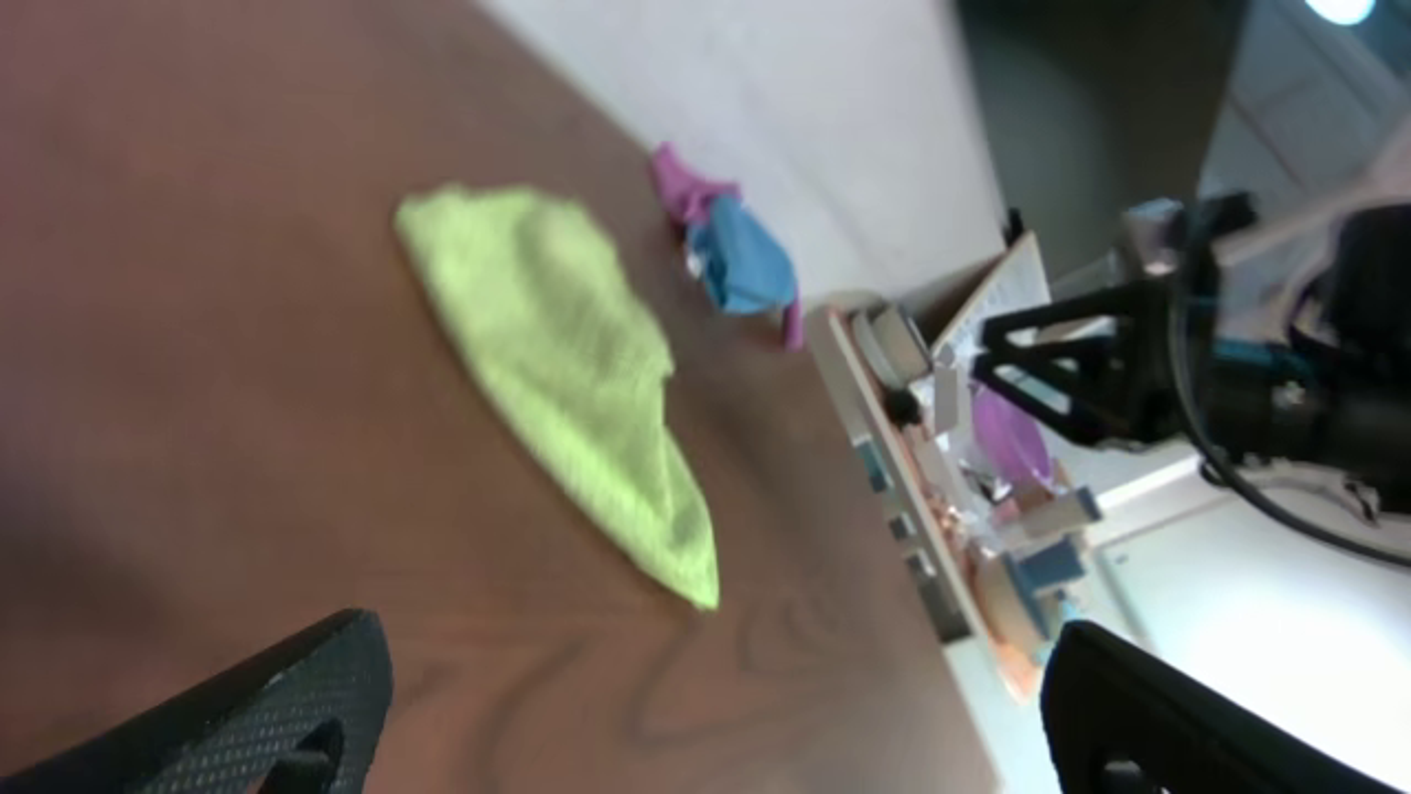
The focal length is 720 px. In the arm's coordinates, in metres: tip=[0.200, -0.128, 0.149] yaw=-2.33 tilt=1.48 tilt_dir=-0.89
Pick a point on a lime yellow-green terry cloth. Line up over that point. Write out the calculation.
Lime yellow-green terry cloth: pixel (552, 327)
Spot straight below the gripper: below the image
Gap right in the image ≈ 0.054 m
Gap up in the image ≈ 0.312 m
Image right, in the arm's axes = (cos(yaw), sin(yaw)) = (cos(-2.33), sin(-2.33)) = (-0.688, -0.725)
Image up, in the arm's axes = (-sin(yaw), cos(yaw)) = (0.725, -0.688)
Move = gap right · image right + gap up · image up = 0.054 · (-0.688, -0.725) + 0.312 · (0.725, -0.688) = (0.189, -0.254) m
New position = tip + move = (0.200, -0.128) + (0.189, -0.254) = (0.389, -0.382) m
Length of the move = √(0.189² + (-0.254)²) = 0.317 m
Lined up already (within 0.02 m)? 0.317 ≥ 0.02, so no
